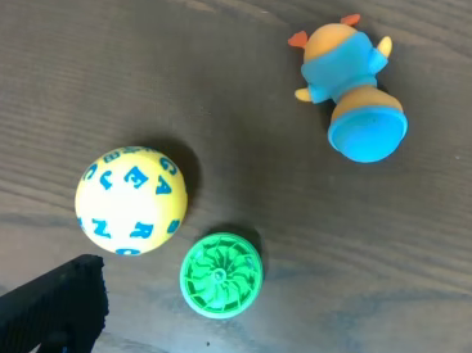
The photo shows the green disc, relative to the yellow lettered ball, on the right.
Toward the yellow lettered ball, the green disc must move in the image in this vertical direction: up.
